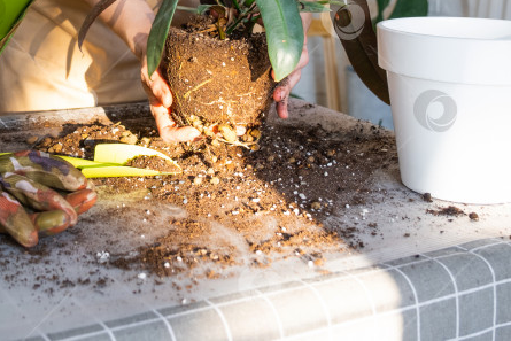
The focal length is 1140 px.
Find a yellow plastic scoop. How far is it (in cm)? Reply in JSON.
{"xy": [117, 161], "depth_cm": 110.7}
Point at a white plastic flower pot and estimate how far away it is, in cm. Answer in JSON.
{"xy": [469, 102], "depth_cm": 99.4}
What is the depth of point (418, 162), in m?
1.047
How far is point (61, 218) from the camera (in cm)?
93.5
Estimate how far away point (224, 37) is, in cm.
115.7
